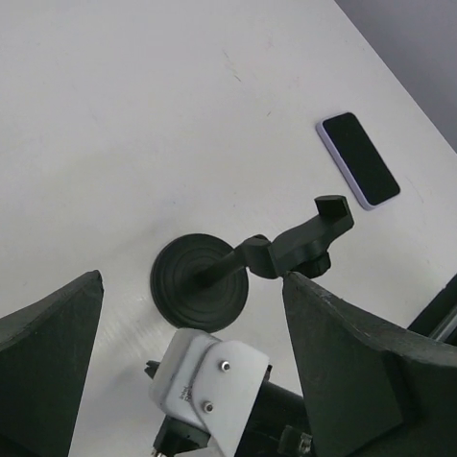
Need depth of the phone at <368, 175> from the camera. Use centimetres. 54.0 centimetres.
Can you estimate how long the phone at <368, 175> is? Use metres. 0.143 metres.
